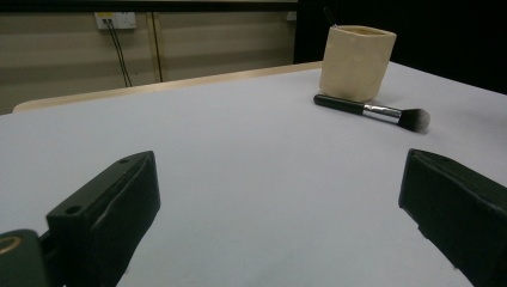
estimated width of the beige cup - 96 mm
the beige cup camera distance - 371 mm
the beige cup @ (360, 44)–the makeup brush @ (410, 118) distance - 127 mm
